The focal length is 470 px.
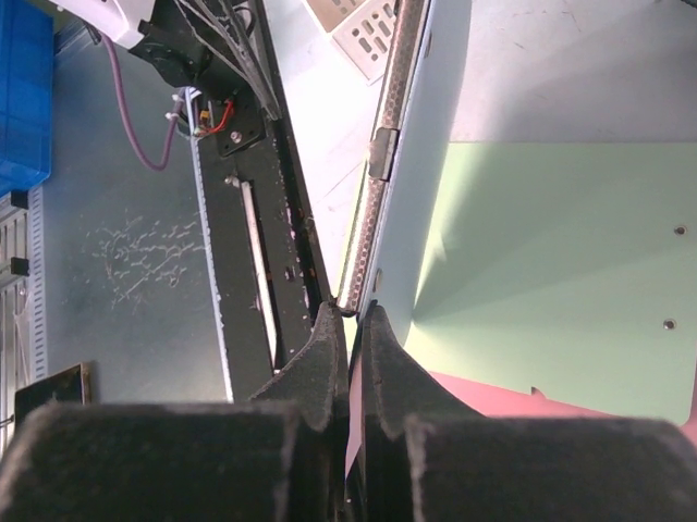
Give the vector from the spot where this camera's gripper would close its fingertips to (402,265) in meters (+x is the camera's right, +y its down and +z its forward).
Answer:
(0.017, -0.015, 0.023)

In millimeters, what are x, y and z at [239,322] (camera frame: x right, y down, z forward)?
(-125, 71, 543)

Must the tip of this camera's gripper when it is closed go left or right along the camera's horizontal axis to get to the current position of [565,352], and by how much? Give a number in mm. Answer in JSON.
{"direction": "right", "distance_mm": 172}

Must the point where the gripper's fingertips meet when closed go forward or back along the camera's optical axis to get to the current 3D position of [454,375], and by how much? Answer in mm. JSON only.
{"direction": "forward", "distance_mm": 260}

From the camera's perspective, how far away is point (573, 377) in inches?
14.31

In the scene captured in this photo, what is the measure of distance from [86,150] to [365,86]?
1.612 ft

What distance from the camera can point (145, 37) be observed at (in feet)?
1.569

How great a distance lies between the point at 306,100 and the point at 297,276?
0.699ft

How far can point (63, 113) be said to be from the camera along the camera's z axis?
2.632 feet

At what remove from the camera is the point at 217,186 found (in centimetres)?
59.8

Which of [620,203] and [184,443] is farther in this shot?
[620,203]

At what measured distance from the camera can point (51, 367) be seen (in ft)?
2.286

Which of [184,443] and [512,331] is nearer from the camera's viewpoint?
[184,443]

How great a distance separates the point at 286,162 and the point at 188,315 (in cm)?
22.3

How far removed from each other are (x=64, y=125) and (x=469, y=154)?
0.698 meters

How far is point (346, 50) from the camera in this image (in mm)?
467

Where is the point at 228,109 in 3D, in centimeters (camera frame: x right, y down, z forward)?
(-15.1, -19.1, 59.3)

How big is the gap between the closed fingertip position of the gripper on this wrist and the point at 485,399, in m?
0.289

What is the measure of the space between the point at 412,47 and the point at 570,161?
1.076 ft

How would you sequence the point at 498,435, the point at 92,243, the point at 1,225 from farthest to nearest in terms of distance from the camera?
the point at 1,225, the point at 92,243, the point at 498,435

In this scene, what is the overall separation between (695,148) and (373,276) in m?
0.358

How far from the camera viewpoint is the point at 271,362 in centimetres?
51.4

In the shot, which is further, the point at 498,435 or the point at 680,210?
the point at 680,210

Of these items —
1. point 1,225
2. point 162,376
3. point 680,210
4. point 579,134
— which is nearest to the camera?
point 680,210

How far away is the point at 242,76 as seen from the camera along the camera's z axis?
573 mm

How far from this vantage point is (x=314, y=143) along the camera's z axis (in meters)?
0.543

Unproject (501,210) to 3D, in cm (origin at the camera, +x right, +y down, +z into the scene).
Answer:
(13.8, -4.6, 42.0)
